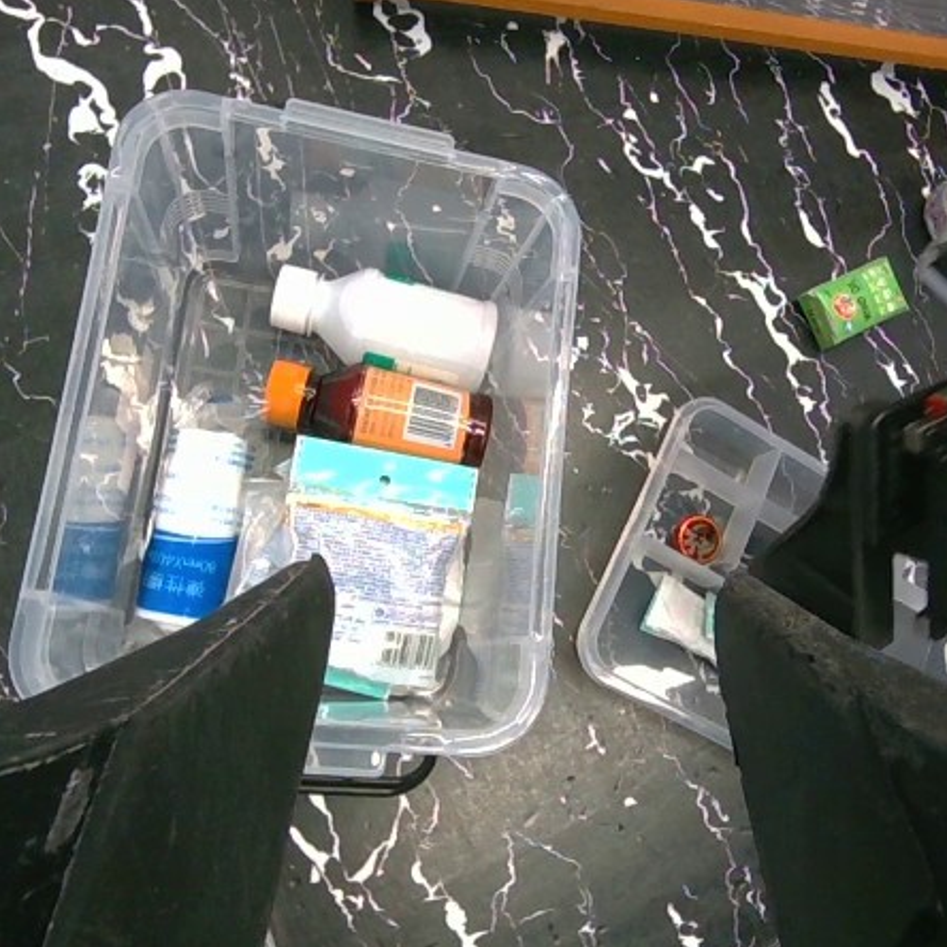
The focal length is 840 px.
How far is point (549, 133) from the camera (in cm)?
46.4
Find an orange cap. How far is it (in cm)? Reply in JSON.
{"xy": [284, 393], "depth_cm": 36.2}
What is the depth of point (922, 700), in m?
0.09
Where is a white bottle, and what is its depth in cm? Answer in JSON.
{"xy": [438, 333], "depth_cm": 37.6}
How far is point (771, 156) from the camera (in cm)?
50.2
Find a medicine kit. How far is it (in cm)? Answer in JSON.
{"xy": [323, 335], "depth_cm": 38.4}
